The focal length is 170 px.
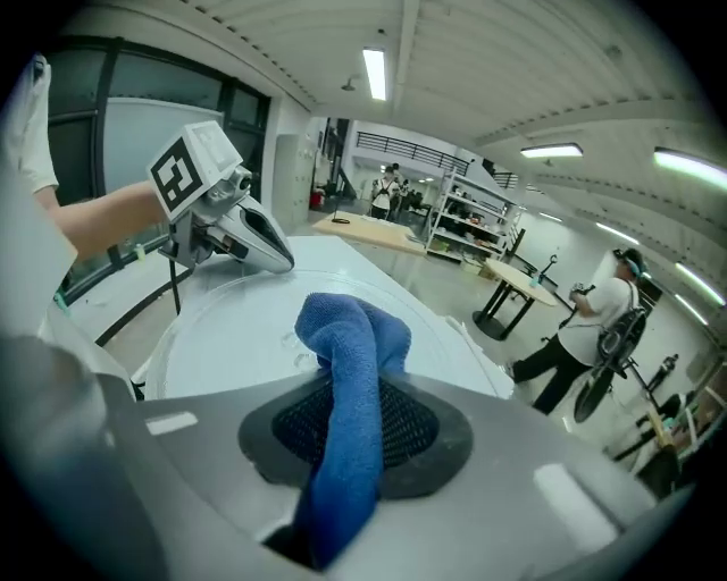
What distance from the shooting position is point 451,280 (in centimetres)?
291.0

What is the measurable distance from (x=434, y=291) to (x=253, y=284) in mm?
2571

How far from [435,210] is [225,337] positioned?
413.1 centimetres

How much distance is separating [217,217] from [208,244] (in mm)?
50

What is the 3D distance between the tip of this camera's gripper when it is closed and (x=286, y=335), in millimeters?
78

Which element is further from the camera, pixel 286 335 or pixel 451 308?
pixel 451 308

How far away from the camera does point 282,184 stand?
2602 mm

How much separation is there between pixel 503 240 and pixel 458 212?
4.372ft

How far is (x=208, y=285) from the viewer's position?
0.570ft

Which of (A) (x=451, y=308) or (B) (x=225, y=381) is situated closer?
(B) (x=225, y=381)

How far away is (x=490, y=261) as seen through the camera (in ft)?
5.857

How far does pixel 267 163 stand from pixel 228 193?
3.431 metres

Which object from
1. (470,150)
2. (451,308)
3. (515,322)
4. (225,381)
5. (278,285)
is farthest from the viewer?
(470,150)

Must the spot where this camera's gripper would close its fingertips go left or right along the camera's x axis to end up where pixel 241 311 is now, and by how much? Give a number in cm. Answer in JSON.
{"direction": "left", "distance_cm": 12.2}

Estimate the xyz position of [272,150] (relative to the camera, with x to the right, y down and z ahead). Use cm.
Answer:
(-157.0, -234.1, 228.8)

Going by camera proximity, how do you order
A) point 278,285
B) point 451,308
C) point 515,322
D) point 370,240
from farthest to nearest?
point 451,308 → point 515,322 → point 370,240 → point 278,285

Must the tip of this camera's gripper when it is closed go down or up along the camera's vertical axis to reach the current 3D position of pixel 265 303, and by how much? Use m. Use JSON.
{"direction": "up", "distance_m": 0.032}

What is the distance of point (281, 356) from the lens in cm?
13.1

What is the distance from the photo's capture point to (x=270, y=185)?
2618mm

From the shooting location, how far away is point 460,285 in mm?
2826

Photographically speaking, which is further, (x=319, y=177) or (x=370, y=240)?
(x=319, y=177)

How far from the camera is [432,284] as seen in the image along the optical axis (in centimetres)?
263.2

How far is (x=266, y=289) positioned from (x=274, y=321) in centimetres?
5.5

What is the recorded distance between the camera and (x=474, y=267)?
3524 mm

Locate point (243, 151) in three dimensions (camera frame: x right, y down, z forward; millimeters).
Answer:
(-1980, -2229, 2048)

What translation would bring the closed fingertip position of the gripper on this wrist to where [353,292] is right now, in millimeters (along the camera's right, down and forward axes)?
(-5, -43, 123)

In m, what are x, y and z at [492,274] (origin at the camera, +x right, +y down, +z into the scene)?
(3.099, -0.265, 3.494)
